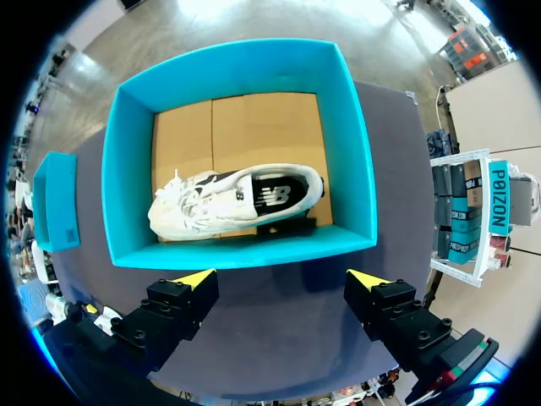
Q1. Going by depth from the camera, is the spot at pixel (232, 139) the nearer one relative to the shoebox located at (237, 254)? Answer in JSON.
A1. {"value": false}

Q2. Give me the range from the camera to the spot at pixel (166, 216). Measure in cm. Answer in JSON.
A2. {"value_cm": 23.1}

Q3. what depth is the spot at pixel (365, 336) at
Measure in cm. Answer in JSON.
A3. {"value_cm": 35.7}

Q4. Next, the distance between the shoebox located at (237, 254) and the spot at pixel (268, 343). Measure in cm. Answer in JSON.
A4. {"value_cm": 29.7}

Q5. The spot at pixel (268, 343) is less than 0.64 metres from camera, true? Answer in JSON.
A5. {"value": true}

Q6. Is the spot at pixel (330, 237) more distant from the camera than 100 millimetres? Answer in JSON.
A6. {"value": true}

